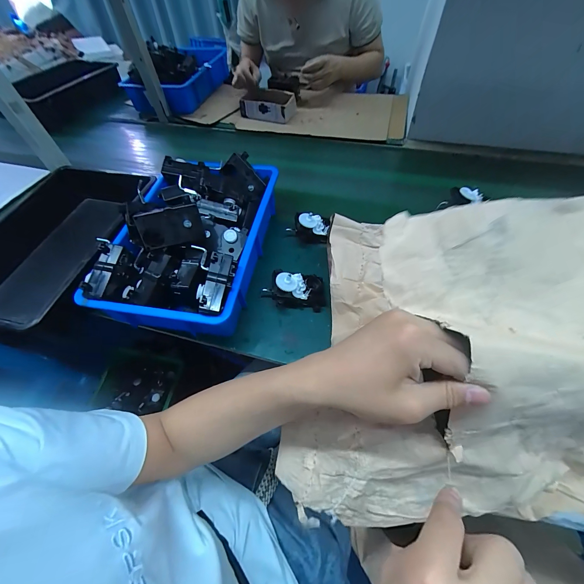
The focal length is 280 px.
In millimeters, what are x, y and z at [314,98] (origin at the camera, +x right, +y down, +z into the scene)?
(93, -792, 1124)

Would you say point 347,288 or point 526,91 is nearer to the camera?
point 347,288

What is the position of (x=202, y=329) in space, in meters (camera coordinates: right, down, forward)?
(-0.166, 0.070, 0.509)

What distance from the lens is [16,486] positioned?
0.639 feet

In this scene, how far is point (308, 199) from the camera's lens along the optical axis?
29.46 inches

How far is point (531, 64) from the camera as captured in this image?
72.4 cm

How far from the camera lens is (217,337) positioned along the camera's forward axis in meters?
0.51

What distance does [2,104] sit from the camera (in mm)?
630

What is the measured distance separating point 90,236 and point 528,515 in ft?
3.15

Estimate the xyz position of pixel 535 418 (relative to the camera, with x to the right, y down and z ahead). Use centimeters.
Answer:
(19.9, 10.3, 22.5)

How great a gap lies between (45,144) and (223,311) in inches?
28.43

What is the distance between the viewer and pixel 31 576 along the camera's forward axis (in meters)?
0.16

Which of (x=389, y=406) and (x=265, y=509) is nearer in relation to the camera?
(x=389, y=406)

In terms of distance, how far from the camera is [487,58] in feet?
2.46

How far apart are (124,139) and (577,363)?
1.33 meters

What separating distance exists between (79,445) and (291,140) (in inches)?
37.31

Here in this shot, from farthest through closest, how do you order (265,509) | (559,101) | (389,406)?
(559,101), (265,509), (389,406)

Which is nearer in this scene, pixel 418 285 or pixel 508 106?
pixel 418 285

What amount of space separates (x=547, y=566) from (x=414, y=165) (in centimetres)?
105.4

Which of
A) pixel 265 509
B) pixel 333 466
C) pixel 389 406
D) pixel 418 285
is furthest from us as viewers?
pixel 265 509

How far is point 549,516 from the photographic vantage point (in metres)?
0.30

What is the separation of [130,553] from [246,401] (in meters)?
0.14

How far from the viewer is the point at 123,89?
3.876ft
